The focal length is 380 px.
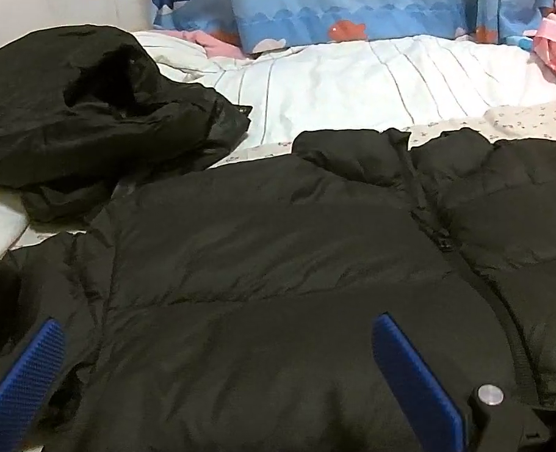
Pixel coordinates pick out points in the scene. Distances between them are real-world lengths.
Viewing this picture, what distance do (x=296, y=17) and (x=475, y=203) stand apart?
78.7 centimetres

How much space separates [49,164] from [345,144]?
0.352m

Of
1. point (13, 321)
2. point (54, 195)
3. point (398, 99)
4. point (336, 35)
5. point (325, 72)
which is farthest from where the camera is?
point (336, 35)

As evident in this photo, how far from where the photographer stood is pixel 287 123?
617mm

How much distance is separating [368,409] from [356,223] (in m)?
0.148

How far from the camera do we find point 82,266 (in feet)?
0.807

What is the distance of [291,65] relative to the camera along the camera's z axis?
30.19 inches

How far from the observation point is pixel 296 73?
73.2 centimetres

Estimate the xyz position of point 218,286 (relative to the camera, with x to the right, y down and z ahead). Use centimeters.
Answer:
(-3.8, 3.9, 23.8)

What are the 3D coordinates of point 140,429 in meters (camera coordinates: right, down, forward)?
(-0.064, 0.102, 0.157)

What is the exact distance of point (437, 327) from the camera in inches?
7.41

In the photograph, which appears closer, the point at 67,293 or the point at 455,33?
the point at 67,293

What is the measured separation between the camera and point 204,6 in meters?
0.908

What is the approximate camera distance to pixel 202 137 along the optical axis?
51.1 cm

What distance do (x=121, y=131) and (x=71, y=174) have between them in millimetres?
87

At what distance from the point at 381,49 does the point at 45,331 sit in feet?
2.889

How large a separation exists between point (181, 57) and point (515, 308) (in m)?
0.825

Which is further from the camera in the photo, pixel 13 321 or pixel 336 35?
pixel 336 35

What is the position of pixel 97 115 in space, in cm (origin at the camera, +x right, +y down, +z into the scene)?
(-22.3, -13.9, 41.6)

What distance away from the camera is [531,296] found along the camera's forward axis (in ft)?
0.626

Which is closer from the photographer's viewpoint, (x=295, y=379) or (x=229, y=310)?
(x=295, y=379)

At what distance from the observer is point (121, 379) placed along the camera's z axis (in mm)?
177

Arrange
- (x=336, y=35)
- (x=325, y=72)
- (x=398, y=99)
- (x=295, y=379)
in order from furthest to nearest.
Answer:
(x=336, y=35), (x=325, y=72), (x=398, y=99), (x=295, y=379)
